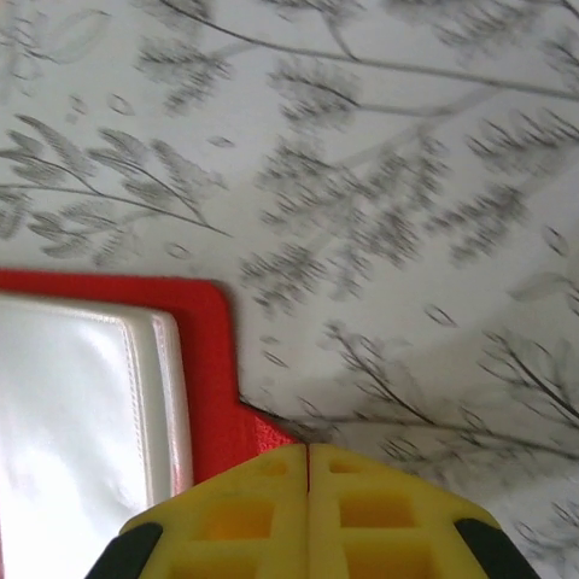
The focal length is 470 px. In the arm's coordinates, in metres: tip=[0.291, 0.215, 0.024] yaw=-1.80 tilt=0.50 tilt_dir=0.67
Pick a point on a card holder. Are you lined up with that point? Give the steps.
Card holder: pixel (85, 389)
Where the gripper would land: (328, 442)
Offset right in the picture ≈ -0.062 m
Offset up in the picture ≈ 0.008 m
Picture right, in the arm's axes = (cos(yaw), sin(yaw)) = (cos(-1.80), sin(-1.80)) = (-0.227, -0.974)
Picture up, in the arm's axes = (-sin(yaw), cos(yaw)) = (0.974, -0.227)
Move = offset right * picture right + offset up * picture up = -0.062 * (-0.227, -0.974) + 0.008 * (0.974, -0.227) = (0.022, 0.059) m
Goal = tip + move = (0.291, 0.215) + (0.022, 0.059) = (0.313, 0.274) m
Length of the move = sqrt(0.022^2 + 0.059^2) = 0.063 m
Lined up (within 0.02 m)? 0.063 >= 0.02, so no
